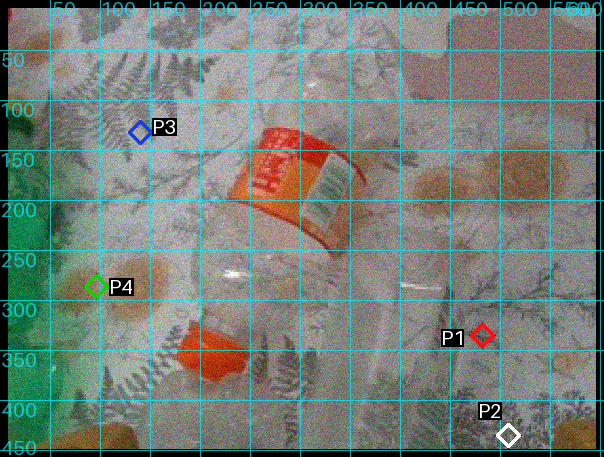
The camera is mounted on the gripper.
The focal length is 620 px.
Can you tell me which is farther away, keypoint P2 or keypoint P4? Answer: keypoint P4
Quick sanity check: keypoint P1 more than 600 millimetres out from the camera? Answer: No
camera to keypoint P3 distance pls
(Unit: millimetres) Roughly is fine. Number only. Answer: 410
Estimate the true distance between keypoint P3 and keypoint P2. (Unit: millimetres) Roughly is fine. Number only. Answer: 290
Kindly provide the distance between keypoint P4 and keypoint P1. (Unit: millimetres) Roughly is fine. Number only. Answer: 221
